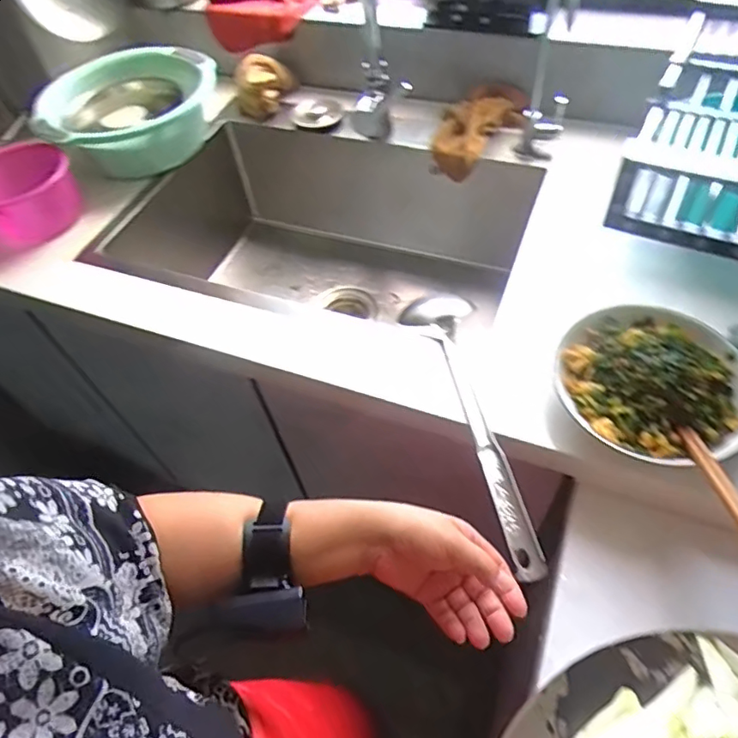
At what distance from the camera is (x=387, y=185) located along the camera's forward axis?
113.6cm

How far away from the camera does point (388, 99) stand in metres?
0.788

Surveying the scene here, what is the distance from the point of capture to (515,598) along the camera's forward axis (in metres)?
0.427

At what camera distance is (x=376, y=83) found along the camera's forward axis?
0.802 metres

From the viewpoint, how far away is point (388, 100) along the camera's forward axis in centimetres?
79.5

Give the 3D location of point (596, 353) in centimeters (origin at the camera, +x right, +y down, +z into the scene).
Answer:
(22.8, -1.5, 54.7)

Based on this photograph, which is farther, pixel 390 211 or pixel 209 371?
pixel 390 211

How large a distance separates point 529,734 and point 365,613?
2046mm

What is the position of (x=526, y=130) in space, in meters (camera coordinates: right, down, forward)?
(0.227, -0.344, 0.789)

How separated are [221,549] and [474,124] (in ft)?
2.333

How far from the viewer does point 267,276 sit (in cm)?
100.1

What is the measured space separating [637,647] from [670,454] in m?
0.162

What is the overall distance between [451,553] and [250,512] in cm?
15.9

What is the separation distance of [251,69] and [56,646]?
35.10 inches

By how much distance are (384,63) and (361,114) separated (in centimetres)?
7.8

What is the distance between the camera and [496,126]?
830mm

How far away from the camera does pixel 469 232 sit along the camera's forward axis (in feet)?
4.202

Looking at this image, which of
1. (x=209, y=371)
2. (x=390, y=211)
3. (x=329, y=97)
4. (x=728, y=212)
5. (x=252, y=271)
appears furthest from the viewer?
(x=390, y=211)

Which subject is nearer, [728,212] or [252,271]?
[728,212]

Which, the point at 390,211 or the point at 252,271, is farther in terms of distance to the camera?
the point at 390,211

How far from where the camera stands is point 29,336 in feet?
3.291

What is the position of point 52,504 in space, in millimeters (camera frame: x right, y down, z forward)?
(-177, 76, 306)

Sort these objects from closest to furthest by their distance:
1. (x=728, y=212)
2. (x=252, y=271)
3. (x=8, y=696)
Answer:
(x=8, y=696), (x=728, y=212), (x=252, y=271)
